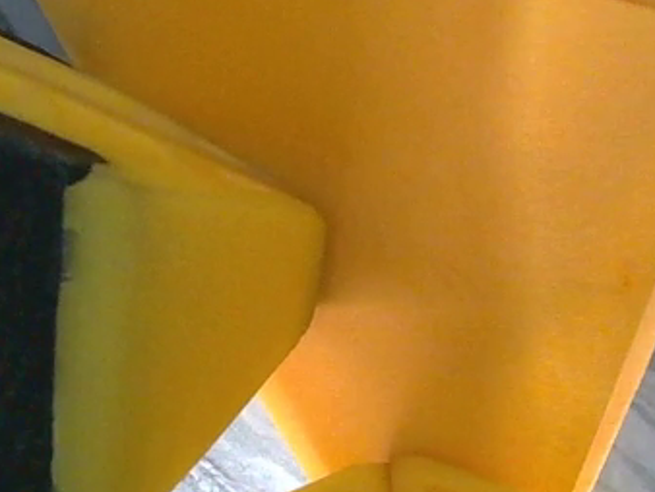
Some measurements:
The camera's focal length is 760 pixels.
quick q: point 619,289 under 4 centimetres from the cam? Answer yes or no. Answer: No
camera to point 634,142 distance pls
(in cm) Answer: 6.8 centimetres
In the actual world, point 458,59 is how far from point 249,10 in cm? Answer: 2.4 centimetres
